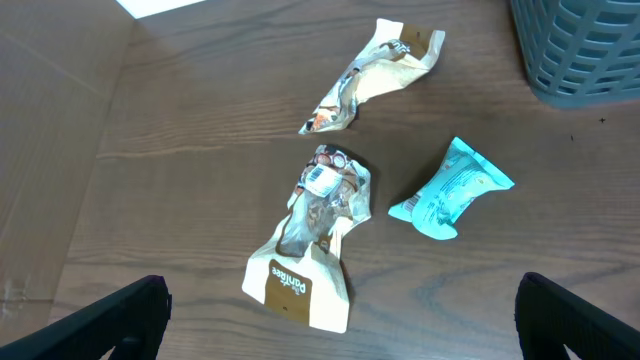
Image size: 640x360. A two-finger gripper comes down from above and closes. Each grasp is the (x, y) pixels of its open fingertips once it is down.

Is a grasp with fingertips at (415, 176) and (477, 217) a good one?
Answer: Yes

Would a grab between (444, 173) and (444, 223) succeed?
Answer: No

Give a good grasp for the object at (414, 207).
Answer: [[423, 176], [469, 215]]

